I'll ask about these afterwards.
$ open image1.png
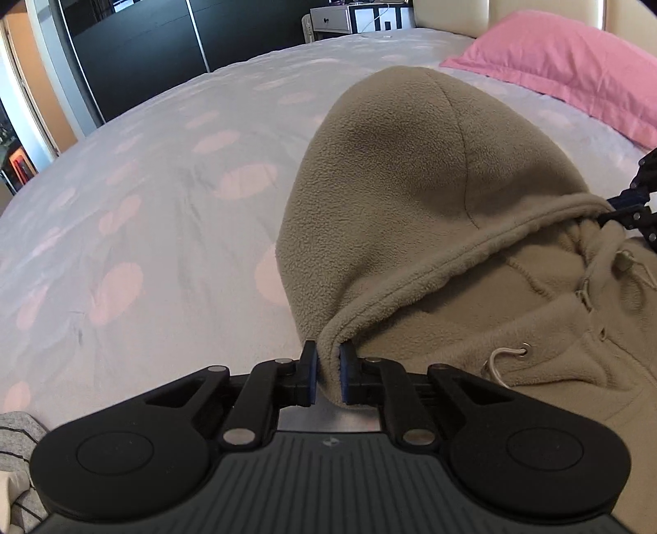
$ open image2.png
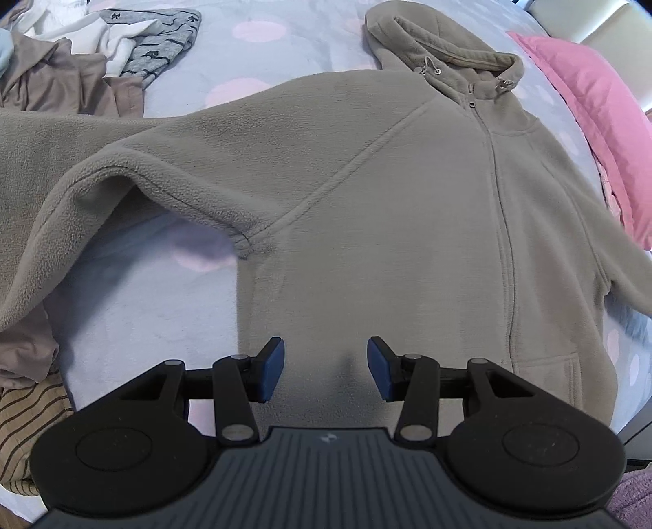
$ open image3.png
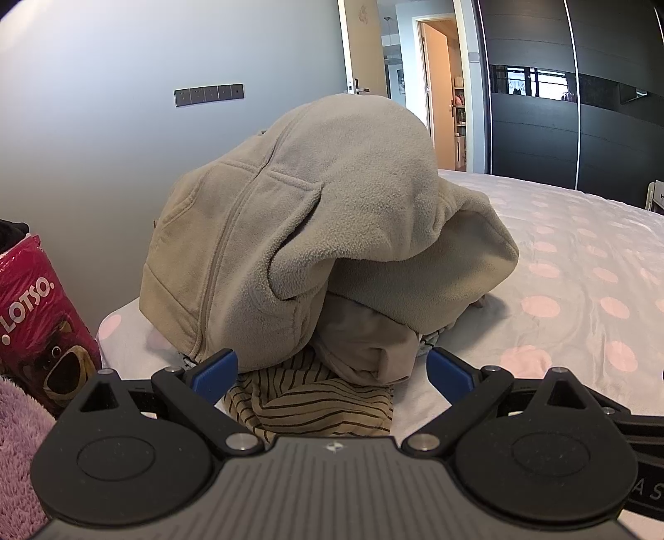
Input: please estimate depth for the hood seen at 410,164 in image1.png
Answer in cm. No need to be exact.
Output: 16
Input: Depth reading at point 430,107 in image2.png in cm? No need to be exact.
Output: 28
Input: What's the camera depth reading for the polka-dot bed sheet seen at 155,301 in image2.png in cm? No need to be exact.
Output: 21
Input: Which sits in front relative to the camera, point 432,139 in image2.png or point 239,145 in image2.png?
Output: point 239,145 in image2.png
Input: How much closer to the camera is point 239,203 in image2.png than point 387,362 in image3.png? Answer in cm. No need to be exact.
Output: 8
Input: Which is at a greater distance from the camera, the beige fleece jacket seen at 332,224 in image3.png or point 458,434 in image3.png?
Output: beige fleece jacket seen at 332,224 in image3.png
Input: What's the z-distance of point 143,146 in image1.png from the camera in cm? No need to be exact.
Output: 48
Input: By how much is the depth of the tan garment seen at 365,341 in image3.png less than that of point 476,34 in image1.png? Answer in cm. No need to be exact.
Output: 56
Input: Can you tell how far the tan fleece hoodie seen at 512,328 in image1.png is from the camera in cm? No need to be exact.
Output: 15
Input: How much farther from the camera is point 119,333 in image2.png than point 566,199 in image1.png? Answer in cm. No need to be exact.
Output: 3
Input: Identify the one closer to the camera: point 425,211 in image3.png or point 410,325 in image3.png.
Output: point 425,211 in image3.png
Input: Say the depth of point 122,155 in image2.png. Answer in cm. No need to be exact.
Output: 13
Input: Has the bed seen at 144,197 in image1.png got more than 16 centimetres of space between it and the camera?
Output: yes
